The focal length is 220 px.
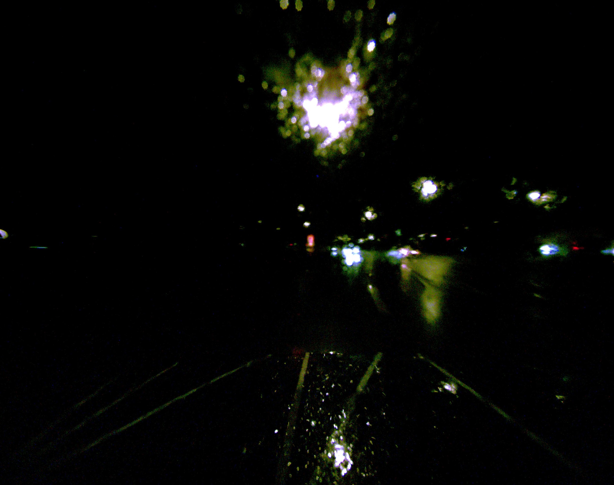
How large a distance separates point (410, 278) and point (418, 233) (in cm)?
2917

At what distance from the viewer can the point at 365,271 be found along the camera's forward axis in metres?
12.6

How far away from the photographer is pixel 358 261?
68.8 feet

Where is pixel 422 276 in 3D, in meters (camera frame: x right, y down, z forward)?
(5.79, 1.60, 10.89)

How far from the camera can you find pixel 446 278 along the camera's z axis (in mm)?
9812

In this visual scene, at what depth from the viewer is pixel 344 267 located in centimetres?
1475

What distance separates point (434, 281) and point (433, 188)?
29971 millimetres

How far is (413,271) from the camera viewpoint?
1269 cm

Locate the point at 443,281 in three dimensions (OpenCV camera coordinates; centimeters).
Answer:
(582, 156, 932)

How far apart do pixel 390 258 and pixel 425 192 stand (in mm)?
16189

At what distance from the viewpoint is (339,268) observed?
14.4 m

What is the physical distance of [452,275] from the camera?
11.1m

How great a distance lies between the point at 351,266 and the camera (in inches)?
616

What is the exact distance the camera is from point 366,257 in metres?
26.2

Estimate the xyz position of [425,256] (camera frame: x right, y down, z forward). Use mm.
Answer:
(14439, 1456, 26652)
